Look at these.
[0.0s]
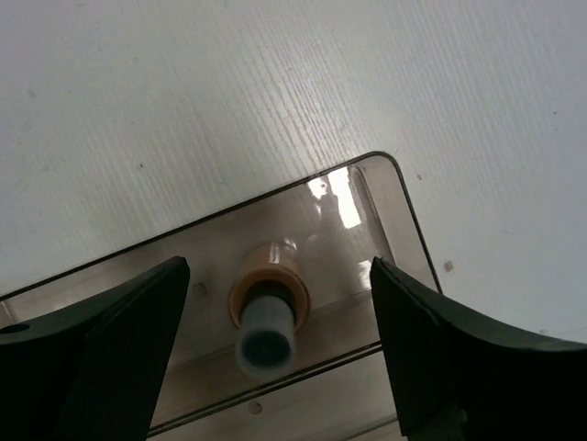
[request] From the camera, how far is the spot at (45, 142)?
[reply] About 7.8 inches
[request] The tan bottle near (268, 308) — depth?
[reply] About 5.0 inches
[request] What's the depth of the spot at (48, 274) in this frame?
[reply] About 8.1 inches
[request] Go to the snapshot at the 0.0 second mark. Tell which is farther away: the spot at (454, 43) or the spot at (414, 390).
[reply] The spot at (454, 43)
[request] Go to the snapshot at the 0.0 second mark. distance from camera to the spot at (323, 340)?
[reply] About 8.4 inches
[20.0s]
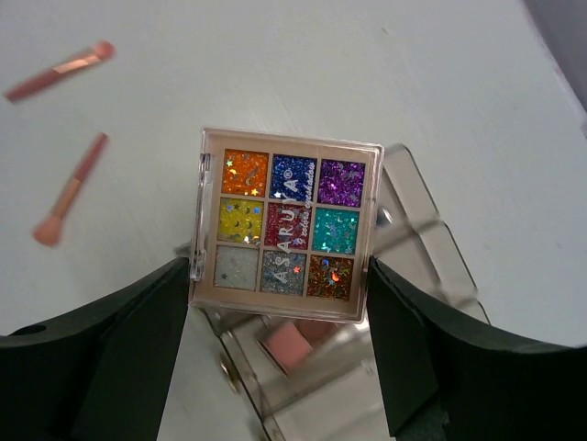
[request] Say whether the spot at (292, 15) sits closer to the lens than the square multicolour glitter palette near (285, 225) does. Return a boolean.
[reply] False
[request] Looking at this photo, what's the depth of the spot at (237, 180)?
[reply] About 5.6 inches
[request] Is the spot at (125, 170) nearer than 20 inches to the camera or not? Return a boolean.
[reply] True
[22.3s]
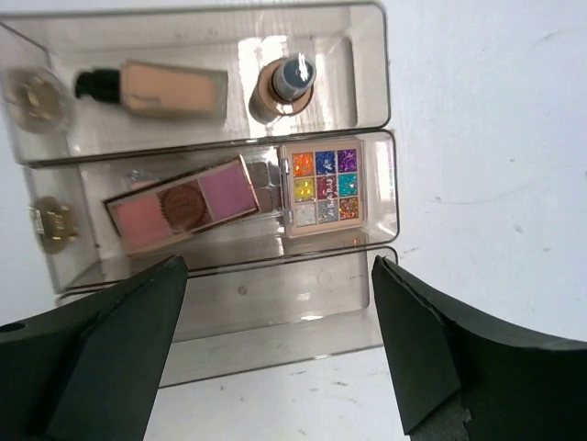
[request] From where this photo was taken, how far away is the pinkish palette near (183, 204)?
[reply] About 10.4 inches
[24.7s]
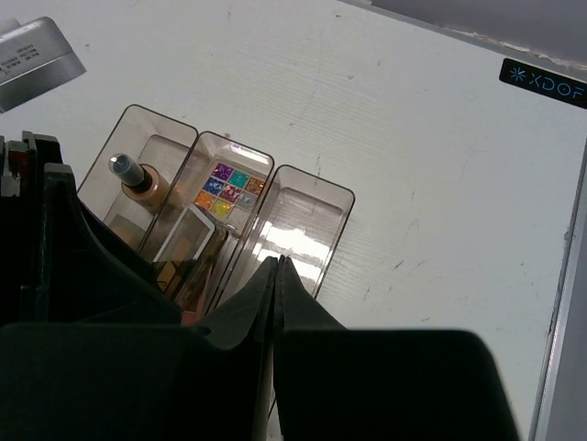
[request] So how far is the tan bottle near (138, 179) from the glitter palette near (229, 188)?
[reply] About 3.6 inches
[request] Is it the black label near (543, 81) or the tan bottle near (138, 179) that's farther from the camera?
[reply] The black label
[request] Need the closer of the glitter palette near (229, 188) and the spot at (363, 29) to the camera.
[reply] The glitter palette near (229, 188)
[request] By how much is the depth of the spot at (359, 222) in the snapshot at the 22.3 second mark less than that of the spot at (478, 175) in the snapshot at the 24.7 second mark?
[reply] 3.9 inches
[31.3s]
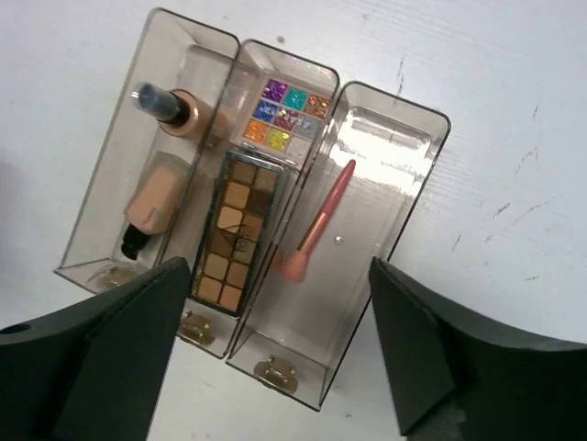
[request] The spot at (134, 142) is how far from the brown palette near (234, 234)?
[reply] About 5.2 inches
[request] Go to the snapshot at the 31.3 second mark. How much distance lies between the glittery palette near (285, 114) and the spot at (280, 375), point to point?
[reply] About 8.4 inches
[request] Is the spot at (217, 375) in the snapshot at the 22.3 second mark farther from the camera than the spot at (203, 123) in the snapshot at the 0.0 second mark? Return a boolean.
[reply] True
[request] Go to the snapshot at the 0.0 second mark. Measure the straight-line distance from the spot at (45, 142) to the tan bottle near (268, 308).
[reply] About 6.5 inches
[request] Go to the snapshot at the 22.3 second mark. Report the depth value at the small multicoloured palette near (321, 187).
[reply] About 11.1 inches
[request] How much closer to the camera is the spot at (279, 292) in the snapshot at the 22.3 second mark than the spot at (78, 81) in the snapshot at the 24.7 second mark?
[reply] 4.1 inches
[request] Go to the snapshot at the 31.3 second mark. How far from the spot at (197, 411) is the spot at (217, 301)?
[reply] About 5.1 inches
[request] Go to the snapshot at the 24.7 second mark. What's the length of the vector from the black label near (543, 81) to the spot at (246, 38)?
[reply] About 14.2 inches
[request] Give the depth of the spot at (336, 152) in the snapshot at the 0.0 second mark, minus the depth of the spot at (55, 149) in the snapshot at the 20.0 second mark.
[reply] -5.5 inches
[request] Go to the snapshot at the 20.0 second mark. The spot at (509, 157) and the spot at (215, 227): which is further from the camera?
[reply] The spot at (509, 157)
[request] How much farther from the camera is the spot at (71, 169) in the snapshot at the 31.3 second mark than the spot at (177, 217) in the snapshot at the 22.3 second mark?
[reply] 3.7 inches
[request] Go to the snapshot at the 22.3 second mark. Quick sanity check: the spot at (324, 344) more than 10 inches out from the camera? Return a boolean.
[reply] True
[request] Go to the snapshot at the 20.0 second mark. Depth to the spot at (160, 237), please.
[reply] About 13.8 inches
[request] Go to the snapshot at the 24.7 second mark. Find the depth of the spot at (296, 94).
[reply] About 16.4 inches
